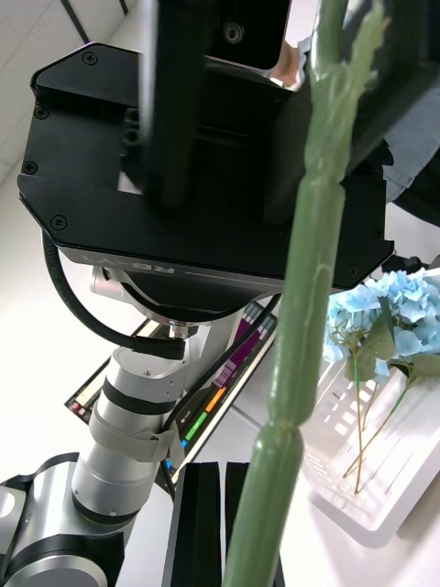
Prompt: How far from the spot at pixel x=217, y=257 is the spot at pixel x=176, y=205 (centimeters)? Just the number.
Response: 1.9

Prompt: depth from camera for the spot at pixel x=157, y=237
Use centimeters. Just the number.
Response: 10.6

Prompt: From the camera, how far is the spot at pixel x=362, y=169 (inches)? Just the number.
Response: 4.9

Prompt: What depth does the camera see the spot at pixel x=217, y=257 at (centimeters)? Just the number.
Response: 10.8

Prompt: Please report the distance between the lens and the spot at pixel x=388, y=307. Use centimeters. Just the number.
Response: 50.8

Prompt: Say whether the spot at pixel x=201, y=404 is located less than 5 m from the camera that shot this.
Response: Yes

